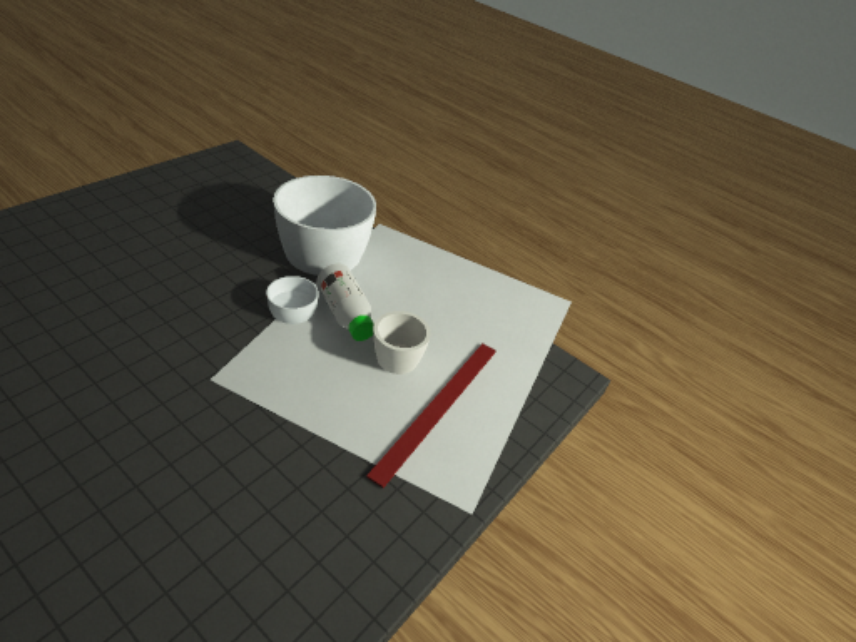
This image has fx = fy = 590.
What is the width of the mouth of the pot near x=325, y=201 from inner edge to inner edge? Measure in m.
~0.125 m.
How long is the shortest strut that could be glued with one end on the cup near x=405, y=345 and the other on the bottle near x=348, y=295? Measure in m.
~0.008 m.
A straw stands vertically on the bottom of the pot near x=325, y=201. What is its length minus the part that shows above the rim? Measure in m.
~0.075 m.
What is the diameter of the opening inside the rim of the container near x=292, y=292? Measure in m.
~0.058 m.
